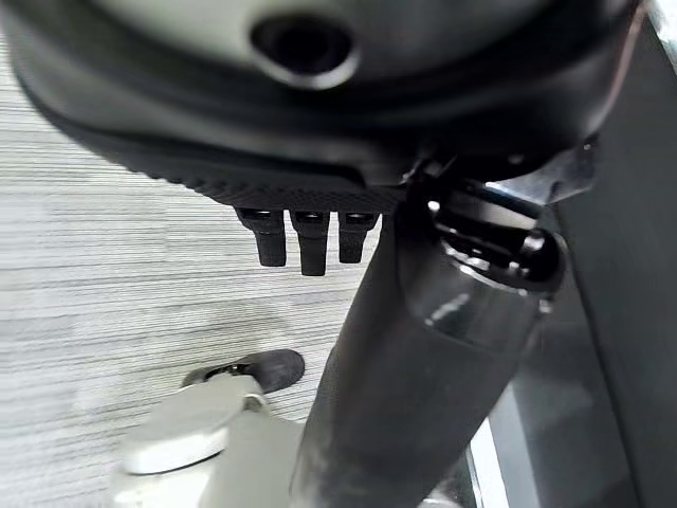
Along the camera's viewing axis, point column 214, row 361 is 0.55m out.
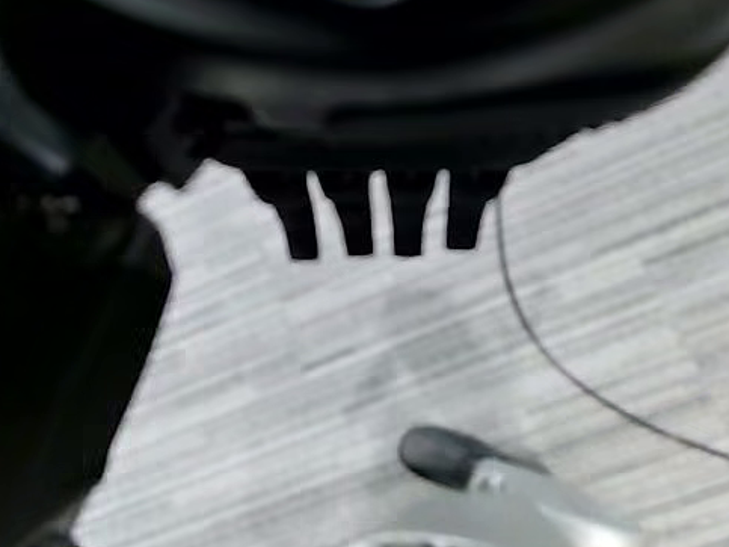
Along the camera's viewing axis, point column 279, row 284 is 0.71m out.
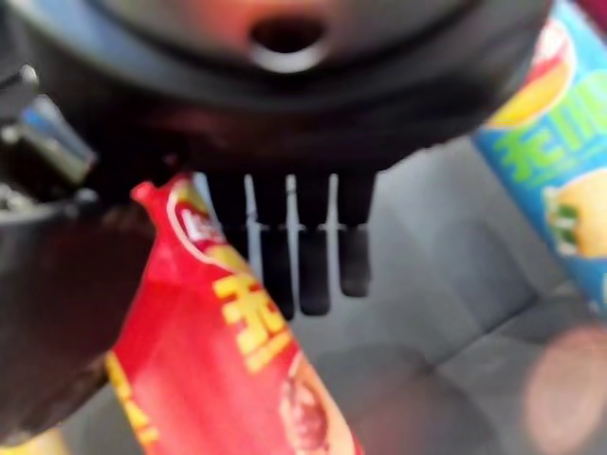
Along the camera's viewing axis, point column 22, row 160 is 0.06m out.
